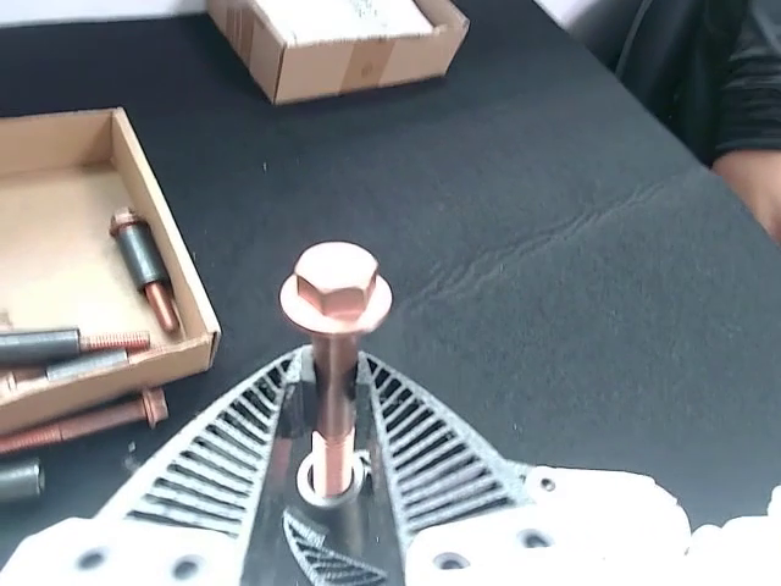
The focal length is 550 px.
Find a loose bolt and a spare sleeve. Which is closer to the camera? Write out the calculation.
Loose bolt: at (93, 420), depth ≈ 29.5 cm
Spare sleeve: at (18, 480), depth ≈ 26.2 cm
Depths: 26.2 < 29.5
Answer: spare sleeve
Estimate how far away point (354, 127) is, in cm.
55.9
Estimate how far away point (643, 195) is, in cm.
60.7
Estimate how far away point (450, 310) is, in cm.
41.9
